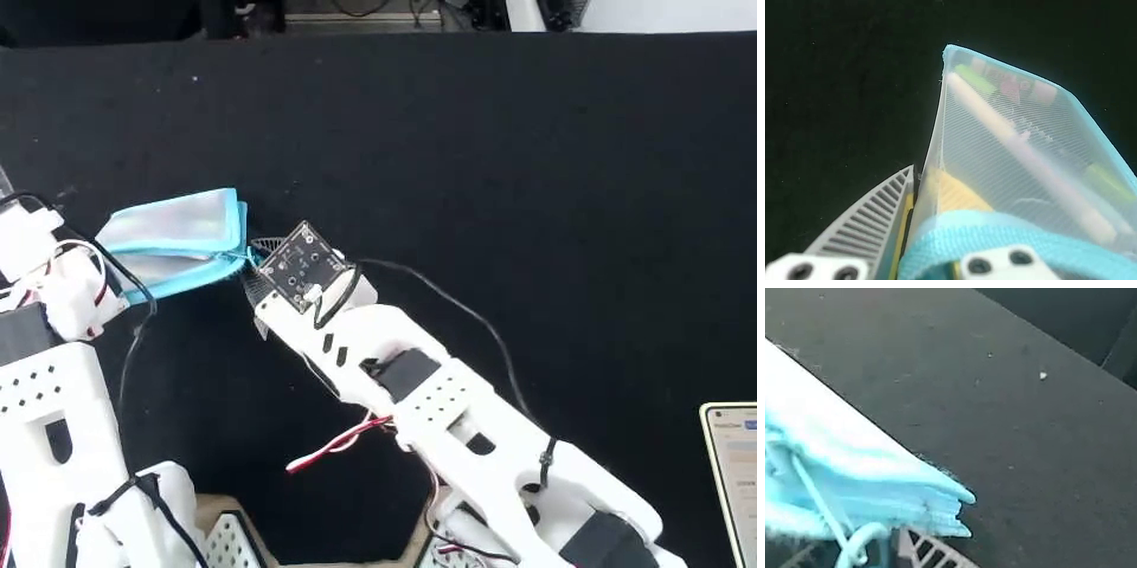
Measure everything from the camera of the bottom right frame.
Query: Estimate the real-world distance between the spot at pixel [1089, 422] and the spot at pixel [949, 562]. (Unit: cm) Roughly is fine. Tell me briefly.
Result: Somewhere around 28 centimeters.
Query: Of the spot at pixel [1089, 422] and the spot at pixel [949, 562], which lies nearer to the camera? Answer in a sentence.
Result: I'd say the spot at pixel [949, 562].
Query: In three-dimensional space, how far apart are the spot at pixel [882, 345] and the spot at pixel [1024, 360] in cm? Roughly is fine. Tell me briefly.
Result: Around 11 centimeters.
